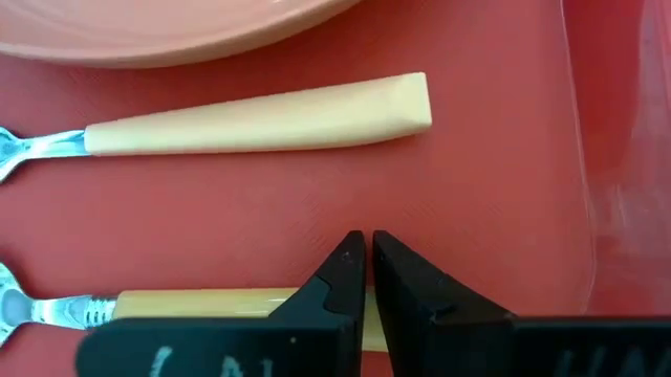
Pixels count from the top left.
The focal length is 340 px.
Q: What distance is the spoon at [371, 111] from the robot's fingertips? Round it.
A: The fingertips are 4 cm from the spoon at [371, 111].
